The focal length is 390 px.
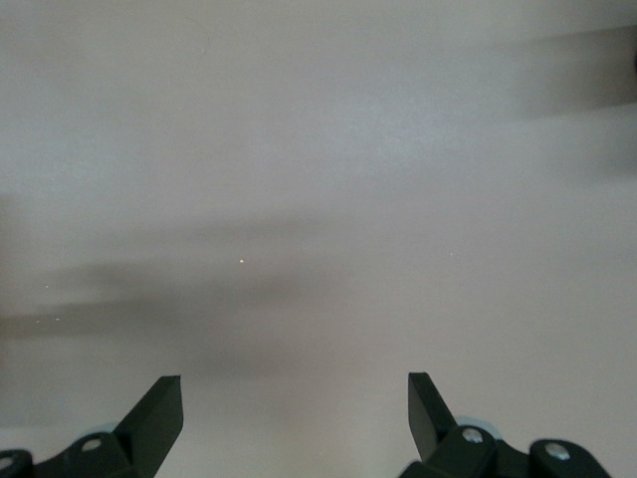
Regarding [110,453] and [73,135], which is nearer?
[110,453]

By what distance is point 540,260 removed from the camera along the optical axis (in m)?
0.57

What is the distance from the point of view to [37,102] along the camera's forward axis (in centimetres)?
55.2

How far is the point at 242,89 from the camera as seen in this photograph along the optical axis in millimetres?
541

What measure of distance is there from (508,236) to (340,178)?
0.26m

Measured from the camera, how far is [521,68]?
0.52 m

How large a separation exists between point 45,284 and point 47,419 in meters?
0.24

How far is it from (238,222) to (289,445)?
38.4cm

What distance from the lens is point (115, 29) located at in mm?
531

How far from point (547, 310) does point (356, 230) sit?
1.043 feet

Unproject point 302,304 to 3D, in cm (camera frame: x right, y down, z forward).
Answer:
(-2.9, 9.8, 59.6)

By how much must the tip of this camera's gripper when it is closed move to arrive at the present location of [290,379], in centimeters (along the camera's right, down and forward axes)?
(-3.9, 16.5, 45.7)

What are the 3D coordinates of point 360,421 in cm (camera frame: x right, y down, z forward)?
(6.5, 29.8, 63.1)

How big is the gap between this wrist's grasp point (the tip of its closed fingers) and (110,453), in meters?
0.08

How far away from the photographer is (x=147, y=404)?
125 millimetres

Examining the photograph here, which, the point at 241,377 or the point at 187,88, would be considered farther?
the point at 241,377

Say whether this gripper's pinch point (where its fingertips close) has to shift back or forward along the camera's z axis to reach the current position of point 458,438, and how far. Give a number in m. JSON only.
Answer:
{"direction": "back", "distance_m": 0.060}

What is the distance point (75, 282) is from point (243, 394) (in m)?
0.32

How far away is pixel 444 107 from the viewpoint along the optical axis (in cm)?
53.6

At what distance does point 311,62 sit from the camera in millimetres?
531

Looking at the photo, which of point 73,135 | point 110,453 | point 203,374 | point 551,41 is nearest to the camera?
point 110,453

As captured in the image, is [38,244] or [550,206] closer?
[550,206]

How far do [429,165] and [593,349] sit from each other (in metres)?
0.39

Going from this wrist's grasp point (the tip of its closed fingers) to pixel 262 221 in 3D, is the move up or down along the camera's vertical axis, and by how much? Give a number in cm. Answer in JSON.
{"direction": "up", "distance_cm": 8.8}

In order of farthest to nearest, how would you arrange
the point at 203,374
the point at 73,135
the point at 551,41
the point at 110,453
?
the point at 203,374 → the point at 73,135 → the point at 551,41 → the point at 110,453

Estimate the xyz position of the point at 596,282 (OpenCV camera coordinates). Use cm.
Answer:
(41.4, 6.3, 57.3)

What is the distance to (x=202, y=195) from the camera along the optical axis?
571 millimetres
